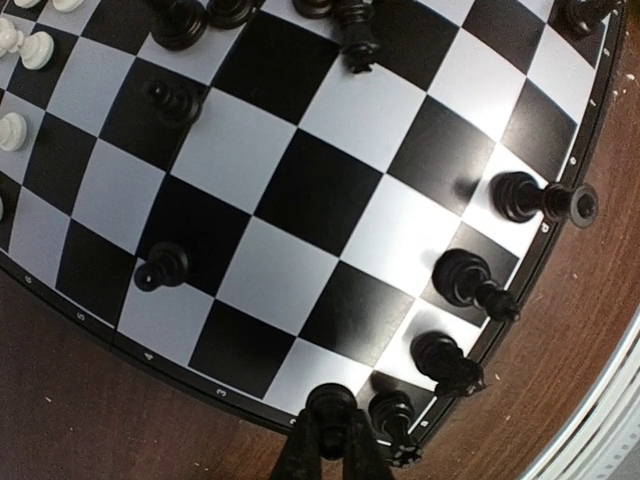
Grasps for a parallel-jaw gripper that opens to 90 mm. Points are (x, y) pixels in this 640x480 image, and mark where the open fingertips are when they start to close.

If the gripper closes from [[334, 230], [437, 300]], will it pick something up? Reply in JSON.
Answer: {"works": false, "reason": "finger_hits_object"}

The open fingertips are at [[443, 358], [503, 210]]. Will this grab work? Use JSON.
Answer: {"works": false, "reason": "blocked"}

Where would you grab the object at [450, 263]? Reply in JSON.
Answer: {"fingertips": [[414, 227], [515, 325]]}

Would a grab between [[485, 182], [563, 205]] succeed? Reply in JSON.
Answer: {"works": true}

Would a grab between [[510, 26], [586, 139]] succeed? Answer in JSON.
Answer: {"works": false, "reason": "misses"}

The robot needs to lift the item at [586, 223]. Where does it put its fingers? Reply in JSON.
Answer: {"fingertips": [[513, 150], [533, 249]]}

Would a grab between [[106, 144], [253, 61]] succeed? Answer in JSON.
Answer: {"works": true}

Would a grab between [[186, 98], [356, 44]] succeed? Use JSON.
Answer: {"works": false, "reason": "finger_hits_object"}

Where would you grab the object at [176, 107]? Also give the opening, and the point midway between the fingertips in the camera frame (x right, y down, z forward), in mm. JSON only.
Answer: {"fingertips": [[163, 67], [192, 152]], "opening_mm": 31, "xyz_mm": [-47, -44, 91]}

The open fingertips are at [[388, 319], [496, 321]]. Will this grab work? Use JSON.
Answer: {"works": false, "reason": "blocked"}

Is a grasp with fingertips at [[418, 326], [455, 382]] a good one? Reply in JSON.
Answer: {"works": true}

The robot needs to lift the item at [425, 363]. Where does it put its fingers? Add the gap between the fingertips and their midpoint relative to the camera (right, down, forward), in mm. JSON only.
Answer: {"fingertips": [[383, 354], [490, 349]], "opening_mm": 42, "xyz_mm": [40, 36, 112]}

